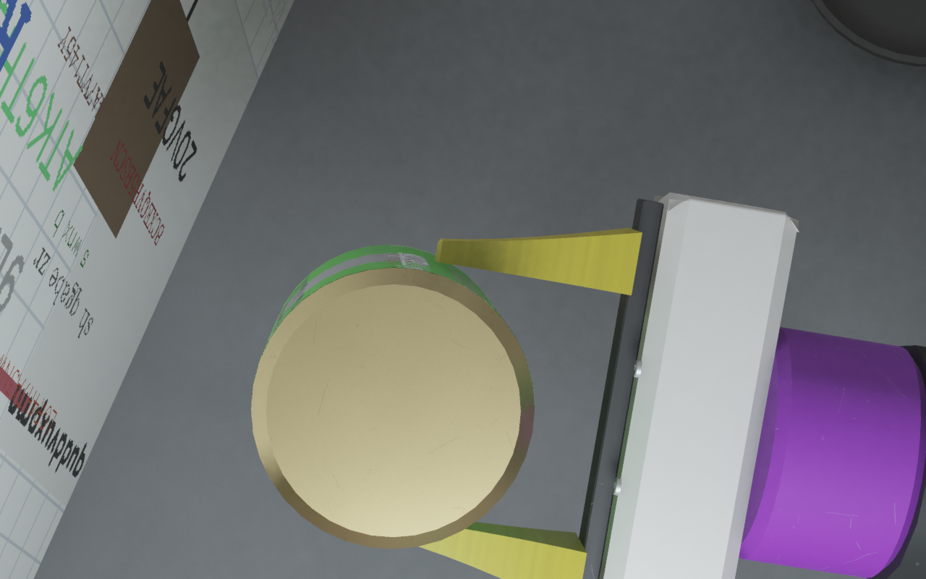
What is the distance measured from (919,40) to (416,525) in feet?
1.301

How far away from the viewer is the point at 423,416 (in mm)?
501

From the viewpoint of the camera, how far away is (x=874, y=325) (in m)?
0.774

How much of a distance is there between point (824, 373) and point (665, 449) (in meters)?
0.049

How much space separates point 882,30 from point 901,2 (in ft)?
0.052

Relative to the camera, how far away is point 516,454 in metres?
0.505

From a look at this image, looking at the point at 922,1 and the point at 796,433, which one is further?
the point at 922,1

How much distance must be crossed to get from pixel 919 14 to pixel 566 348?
0.206 metres

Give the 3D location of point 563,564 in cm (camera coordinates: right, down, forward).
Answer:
(2.8, 7.8, 55.0)

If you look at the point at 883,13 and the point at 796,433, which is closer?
the point at 796,433

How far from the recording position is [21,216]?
600 mm

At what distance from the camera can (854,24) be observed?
31.56 inches

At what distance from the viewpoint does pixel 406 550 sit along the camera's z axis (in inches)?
29.54

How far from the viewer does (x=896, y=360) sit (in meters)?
0.549

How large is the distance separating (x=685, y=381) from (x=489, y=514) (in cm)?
22.7

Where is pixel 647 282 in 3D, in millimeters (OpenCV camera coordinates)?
(52, -2, 551)

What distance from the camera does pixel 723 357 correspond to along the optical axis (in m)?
0.541

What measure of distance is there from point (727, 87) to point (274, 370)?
0.362m

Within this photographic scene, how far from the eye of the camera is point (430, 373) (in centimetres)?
50.1

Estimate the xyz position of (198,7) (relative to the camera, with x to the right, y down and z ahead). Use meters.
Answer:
(-0.095, -0.102, 0.698)
